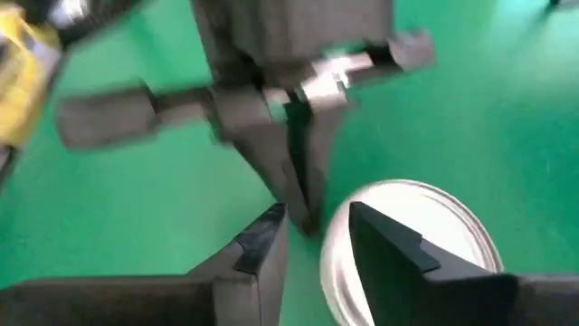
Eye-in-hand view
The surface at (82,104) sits 4.3in from the camera.
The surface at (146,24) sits 14.4in from the camera.
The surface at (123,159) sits 10.1in from the camera.
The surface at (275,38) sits 3.6in from the camera.
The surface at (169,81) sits 11.9in from the camera.
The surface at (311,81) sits 5.7in from the camera.
